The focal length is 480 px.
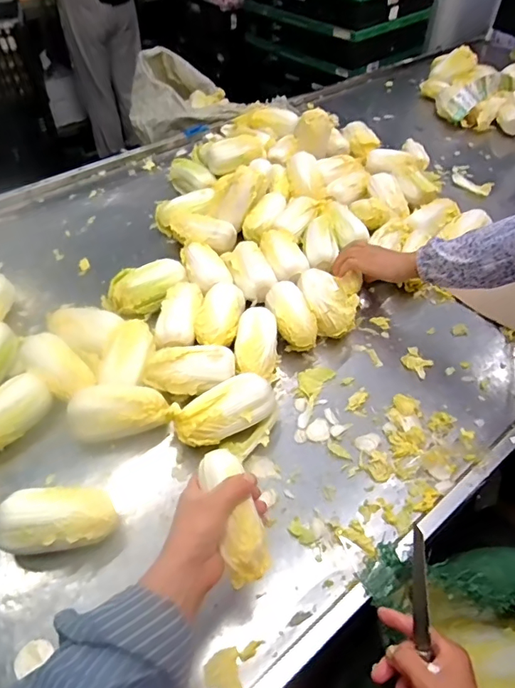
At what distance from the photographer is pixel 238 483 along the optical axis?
18.08 inches

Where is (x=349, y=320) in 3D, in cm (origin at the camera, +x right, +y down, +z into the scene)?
(15.1, -3.8, 77.8)

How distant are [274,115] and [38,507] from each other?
1074 millimetres

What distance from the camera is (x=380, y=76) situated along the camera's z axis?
146.5 cm

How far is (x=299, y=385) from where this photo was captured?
751 millimetres

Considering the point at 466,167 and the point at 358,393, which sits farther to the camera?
the point at 466,167

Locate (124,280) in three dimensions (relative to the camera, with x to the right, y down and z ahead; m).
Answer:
(-0.227, -0.107, 0.808)

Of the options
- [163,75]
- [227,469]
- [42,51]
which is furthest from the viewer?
[42,51]

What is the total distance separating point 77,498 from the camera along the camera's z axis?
1.870 ft

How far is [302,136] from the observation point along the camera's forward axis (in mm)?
1104

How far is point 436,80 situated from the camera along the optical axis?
1.348m

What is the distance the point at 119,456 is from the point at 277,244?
1.549ft

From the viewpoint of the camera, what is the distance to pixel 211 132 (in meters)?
1.238

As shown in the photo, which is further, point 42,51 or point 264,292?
point 42,51

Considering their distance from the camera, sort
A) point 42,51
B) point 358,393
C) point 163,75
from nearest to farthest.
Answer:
1. point 358,393
2. point 163,75
3. point 42,51

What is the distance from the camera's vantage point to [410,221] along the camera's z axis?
930mm

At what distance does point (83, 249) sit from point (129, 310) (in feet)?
0.768

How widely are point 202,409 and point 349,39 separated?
1.348 m

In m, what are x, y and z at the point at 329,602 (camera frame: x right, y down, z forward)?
(0.082, 0.293, 0.540)

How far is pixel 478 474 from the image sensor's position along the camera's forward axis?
625mm

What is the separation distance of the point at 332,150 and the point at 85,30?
1.445m

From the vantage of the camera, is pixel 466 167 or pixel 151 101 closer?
pixel 466 167

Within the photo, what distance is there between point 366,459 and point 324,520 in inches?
4.32
